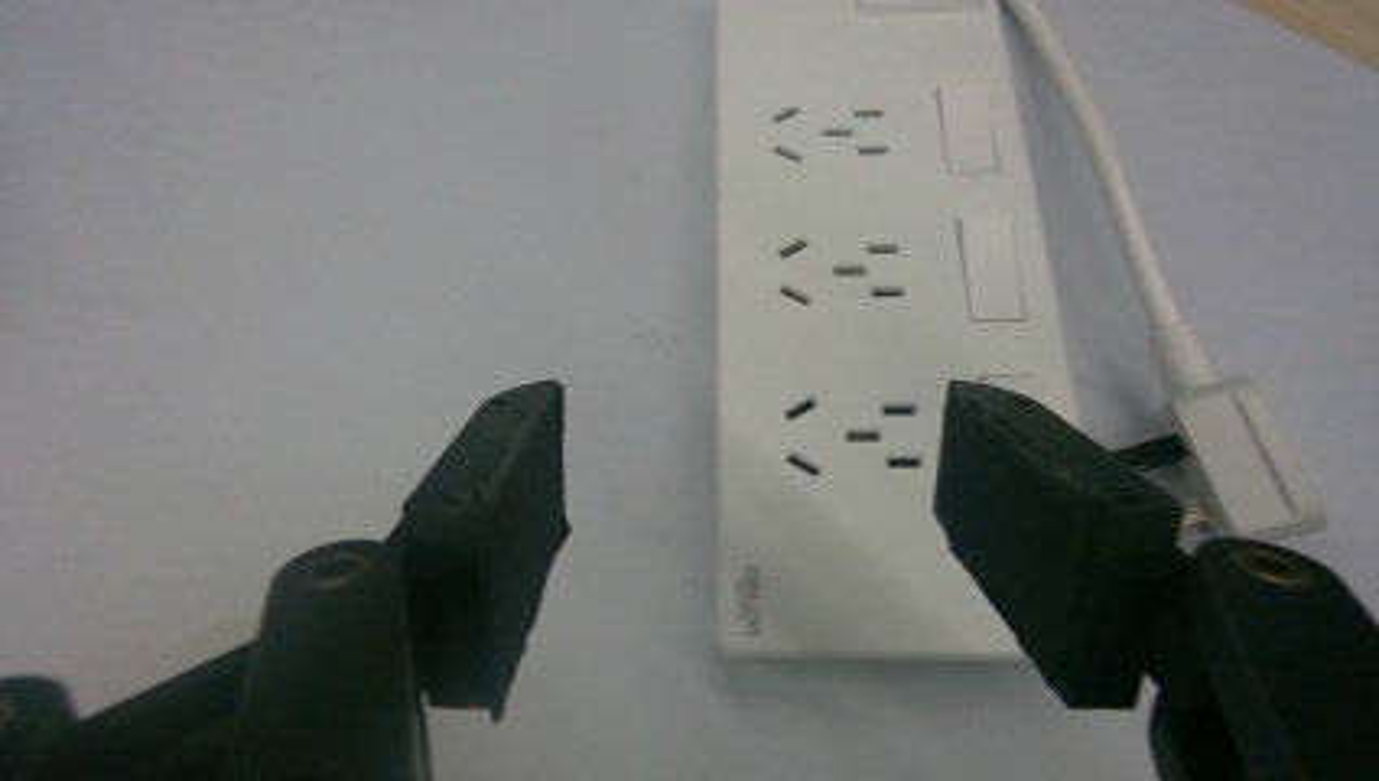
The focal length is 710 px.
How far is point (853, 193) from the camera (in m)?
0.19
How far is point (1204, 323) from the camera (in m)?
0.20
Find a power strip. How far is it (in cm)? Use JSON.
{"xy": [889, 284], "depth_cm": 17.8}
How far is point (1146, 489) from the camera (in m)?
0.07
